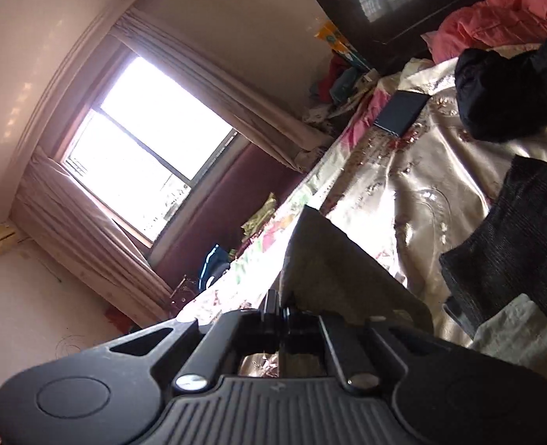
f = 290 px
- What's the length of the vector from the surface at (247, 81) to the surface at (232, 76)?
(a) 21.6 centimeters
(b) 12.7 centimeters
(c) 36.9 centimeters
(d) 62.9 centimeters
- b
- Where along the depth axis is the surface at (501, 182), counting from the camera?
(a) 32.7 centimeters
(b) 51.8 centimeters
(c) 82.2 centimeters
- a
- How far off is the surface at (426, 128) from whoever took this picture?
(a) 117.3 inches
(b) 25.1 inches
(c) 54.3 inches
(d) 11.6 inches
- b
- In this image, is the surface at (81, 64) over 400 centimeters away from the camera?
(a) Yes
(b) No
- b
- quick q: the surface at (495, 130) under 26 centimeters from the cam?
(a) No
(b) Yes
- a
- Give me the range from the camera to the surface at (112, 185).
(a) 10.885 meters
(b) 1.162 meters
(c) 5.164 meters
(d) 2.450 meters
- d
